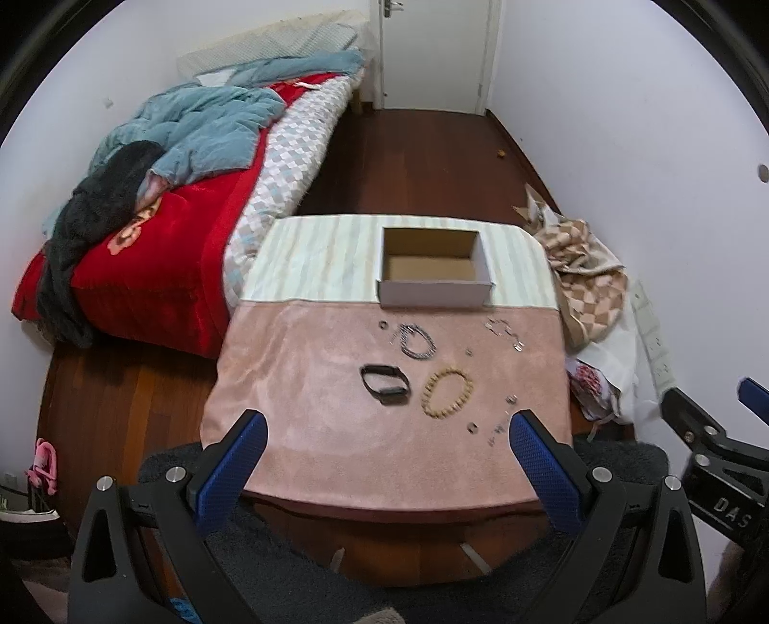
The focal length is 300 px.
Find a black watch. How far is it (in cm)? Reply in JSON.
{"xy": [393, 395], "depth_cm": 41.5}
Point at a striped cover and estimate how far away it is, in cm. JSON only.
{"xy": [329, 256], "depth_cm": 54.6}
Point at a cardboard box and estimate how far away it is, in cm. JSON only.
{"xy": [431, 267], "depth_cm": 52.9}
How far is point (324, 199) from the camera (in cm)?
131.1
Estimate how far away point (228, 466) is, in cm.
7.7
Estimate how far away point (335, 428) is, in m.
0.393
